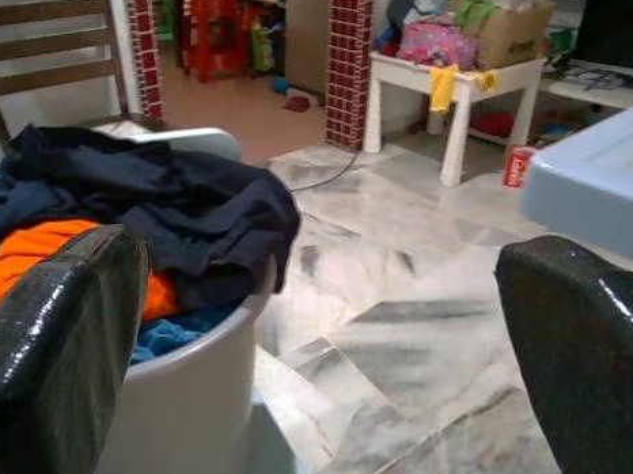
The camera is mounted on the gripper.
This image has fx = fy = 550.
The distance from the camera to the surface at (587, 232) is 399 millimetres.
The surface at (598, 303) and the surface at (442, 410) differ in depth, and the closer of them is the surface at (598, 303).
The vector from the surface at (587, 232) to the surface at (14, 239) has a length of 460 millimetres.
Of the pair the surface at (595, 272) and the surface at (14, 239), the one farther out is the surface at (14, 239).
The depth at the surface at (56, 300) is 66 millimetres.
The actual distance between the surface at (595, 272) and the surface at (56, 300) is close to 73 millimetres.
The estimated distance from the surface at (442, 410) to the surface at (598, 303) is 1169 millimetres.
